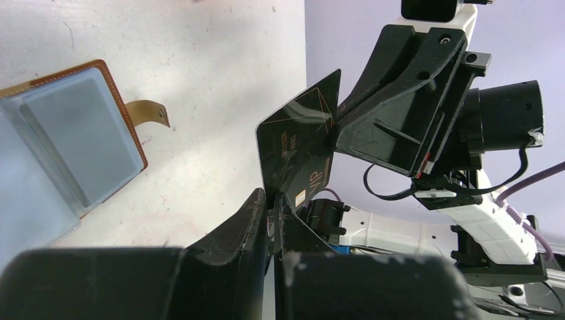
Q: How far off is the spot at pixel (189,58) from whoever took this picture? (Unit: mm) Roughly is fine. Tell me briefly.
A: Roughly 326 mm from the viewpoint.
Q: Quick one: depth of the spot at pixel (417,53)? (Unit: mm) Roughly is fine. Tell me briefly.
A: Roughly 190 mm from the viewpoint.
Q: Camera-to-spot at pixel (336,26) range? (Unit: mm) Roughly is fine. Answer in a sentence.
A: The depth is 671 mm.
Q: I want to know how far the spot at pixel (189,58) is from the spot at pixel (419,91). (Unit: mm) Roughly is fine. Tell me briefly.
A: approx 248 mm
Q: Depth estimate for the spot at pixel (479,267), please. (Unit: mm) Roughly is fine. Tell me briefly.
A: 437 mm.
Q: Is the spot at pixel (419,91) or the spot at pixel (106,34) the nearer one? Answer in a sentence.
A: The spot at pixel (419,91) is closer to the camera.
